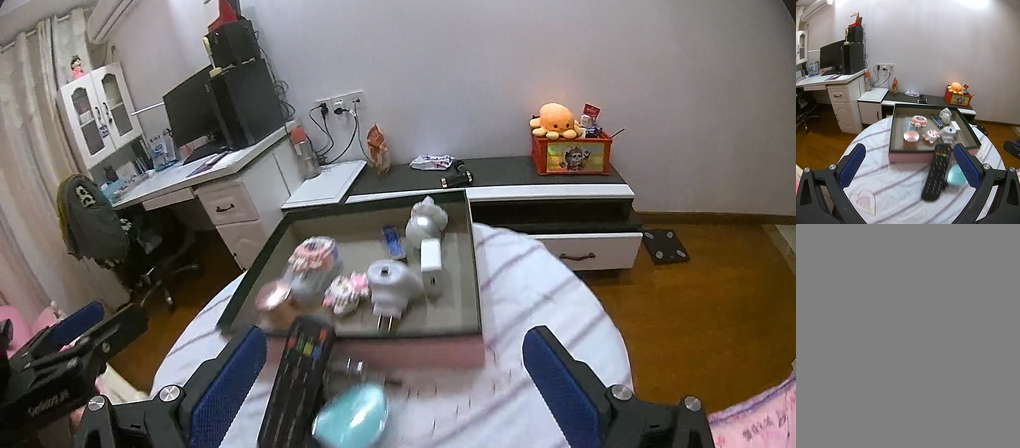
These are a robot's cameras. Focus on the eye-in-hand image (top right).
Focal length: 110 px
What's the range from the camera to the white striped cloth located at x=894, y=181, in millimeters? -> Depth: 221 millimeters.
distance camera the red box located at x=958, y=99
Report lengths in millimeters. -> The depth is 1235 millimeters.
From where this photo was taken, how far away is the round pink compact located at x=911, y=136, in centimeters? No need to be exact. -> It's roughly 29 centimeters from the lens.
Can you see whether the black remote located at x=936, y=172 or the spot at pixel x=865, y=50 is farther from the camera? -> The farther one is the spot at pixel x=865, y=50.
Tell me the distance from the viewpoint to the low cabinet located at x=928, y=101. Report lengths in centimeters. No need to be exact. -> Roughly 128 centimeters from the viewpoint.
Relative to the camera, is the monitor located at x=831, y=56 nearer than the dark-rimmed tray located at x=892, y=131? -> nope
